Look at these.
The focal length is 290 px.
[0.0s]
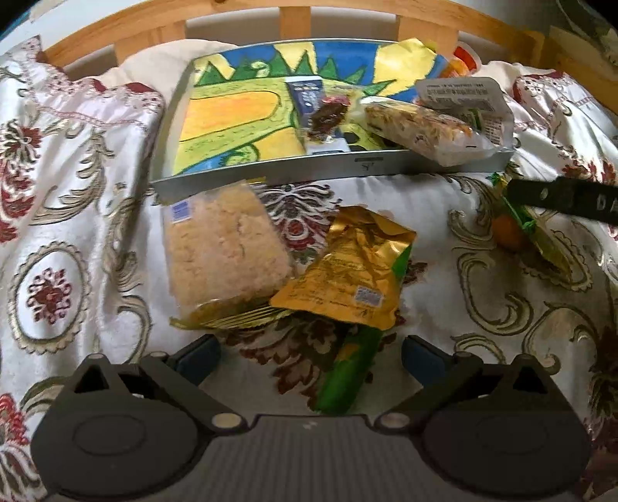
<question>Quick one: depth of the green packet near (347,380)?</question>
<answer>About 0.134 metres.</answer>
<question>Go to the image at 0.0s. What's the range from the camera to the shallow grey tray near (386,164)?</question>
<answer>About 0.229 metres.</answer>
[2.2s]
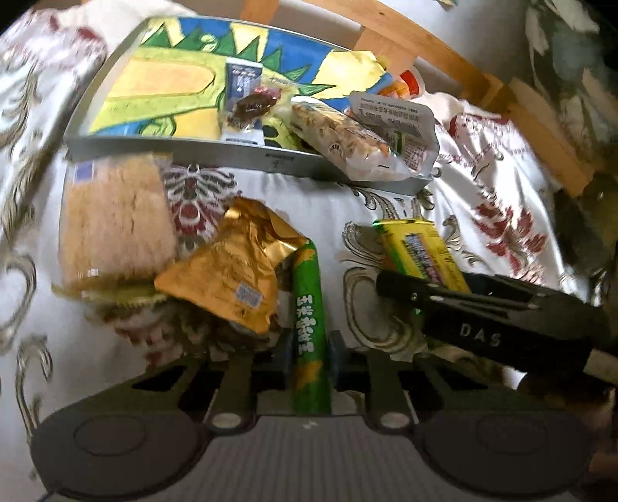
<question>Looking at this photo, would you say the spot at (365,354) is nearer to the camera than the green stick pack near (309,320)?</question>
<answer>Yep.</answer>
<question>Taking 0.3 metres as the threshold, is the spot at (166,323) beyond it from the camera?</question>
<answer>Nope.</answer>
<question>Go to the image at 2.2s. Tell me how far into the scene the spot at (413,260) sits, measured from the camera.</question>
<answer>About 0.200 metres.</answer>
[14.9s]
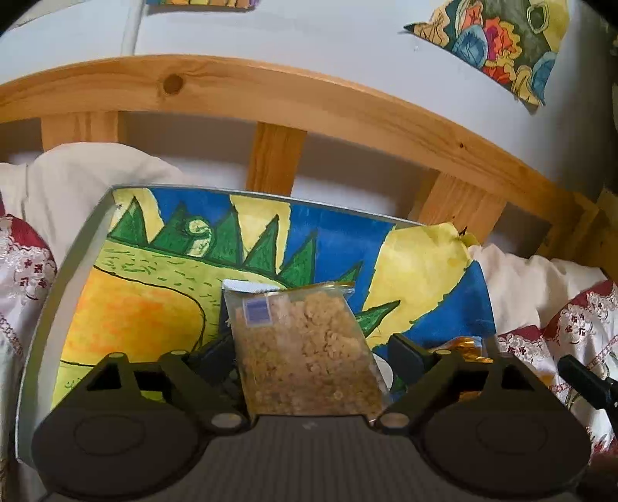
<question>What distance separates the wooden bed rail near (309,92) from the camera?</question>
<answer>About 0.215 metres.</answer>
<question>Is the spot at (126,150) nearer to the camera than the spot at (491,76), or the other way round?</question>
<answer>The spot at (126,150).</answer>
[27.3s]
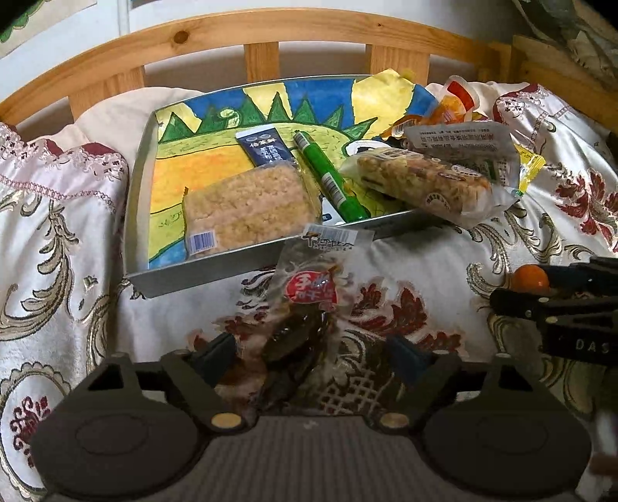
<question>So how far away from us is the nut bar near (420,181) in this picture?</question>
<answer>About 0.181 metres.</answer>
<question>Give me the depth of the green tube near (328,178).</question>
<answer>About 0.238 metres.</answer>
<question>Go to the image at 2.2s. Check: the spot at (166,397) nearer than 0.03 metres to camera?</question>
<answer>Nope.</answer>
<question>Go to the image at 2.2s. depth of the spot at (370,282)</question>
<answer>About 0.210 metres.</answer>
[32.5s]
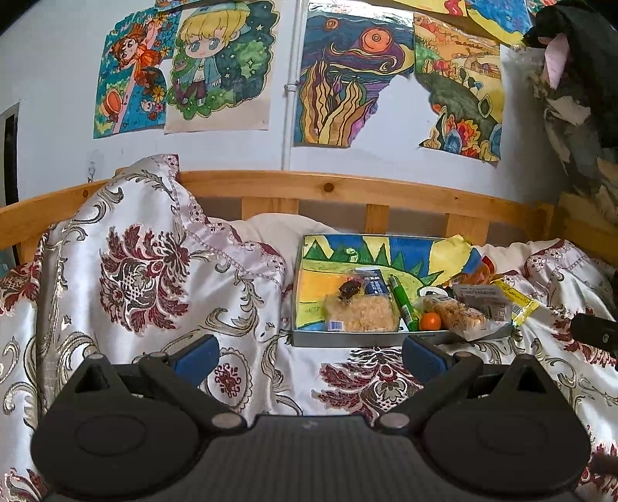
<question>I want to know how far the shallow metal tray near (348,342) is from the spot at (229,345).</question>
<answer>About 0.159 metres.</answer>
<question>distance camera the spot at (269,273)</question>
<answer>About 0.446 metres.</answer>
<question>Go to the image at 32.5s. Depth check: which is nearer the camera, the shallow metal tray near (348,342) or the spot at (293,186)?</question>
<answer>The shallow metal tray near (348,342).</answer>
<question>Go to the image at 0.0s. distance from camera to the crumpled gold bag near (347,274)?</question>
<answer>About 0.155 metres.</answer>
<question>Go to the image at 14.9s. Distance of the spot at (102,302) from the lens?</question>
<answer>About 0.185 metres.</answer>
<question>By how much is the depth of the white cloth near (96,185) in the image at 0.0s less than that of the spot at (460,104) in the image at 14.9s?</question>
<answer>0.092 metres.</answer>
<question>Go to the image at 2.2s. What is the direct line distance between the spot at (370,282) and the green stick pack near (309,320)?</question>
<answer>About 0.079 metres.</answer>
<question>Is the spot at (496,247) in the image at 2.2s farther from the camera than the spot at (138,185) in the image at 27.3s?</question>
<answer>Yep.</answer>
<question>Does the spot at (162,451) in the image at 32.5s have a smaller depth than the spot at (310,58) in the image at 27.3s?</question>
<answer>Yep.</answer>
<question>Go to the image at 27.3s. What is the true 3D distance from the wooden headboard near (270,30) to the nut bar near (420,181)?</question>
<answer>About 0.308 metres.</answer>
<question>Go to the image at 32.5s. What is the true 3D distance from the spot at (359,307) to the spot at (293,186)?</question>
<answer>About 0.289 metres.</answer>
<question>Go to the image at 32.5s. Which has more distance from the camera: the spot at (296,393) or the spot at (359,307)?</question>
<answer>The spot at (359,307).</answer>
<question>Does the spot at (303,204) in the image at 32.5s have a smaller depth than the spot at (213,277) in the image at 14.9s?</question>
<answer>Nope.</answer>
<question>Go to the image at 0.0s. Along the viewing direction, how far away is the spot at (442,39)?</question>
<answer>About 0.333 metres.</answer>
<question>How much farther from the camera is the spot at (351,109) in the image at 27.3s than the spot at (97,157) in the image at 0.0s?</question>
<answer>0.136 metres.</answer>
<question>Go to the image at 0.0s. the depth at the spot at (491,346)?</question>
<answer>About 0.145 metres.</answer>
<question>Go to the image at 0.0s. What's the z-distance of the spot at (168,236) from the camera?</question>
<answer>About 0.175 metres.</answer>
